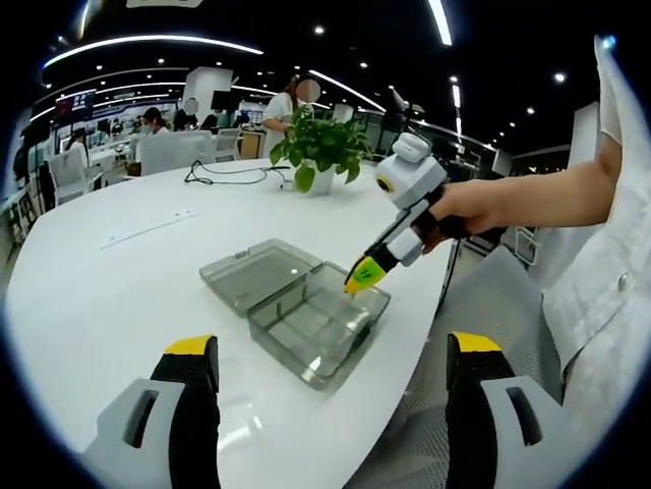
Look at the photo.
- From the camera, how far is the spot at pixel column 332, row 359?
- 233 millimeters
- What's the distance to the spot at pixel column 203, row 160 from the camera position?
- 1004 millimeters
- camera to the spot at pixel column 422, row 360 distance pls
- 259 millimeters
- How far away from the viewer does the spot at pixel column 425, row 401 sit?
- 185 millimeters
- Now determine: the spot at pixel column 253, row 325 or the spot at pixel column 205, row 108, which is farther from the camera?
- The spot at pixel column 205, row 108
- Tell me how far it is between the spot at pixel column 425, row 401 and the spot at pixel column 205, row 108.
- 5789 millimeters
